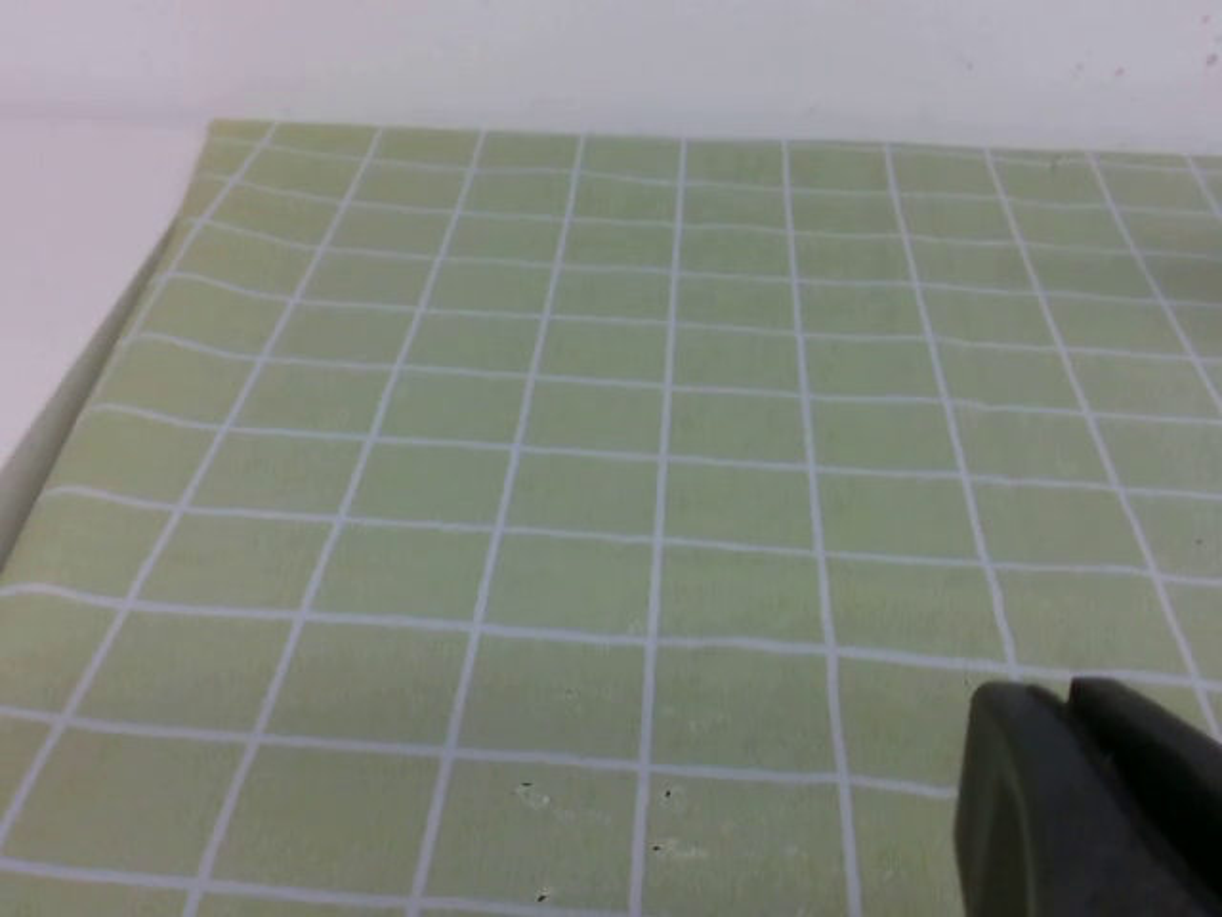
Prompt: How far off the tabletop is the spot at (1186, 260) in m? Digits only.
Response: 0.000

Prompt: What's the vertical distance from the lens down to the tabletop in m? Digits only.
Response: 0.237

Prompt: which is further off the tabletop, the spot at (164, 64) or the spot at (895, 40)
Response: spot at (895, 40)

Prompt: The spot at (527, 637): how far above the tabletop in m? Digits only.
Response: 0.000

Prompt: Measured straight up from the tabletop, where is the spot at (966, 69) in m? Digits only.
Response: 0.032

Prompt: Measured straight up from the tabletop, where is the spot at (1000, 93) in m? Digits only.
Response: 0.021

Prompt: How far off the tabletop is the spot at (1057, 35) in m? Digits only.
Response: 0.049

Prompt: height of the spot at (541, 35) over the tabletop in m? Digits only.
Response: 0.041

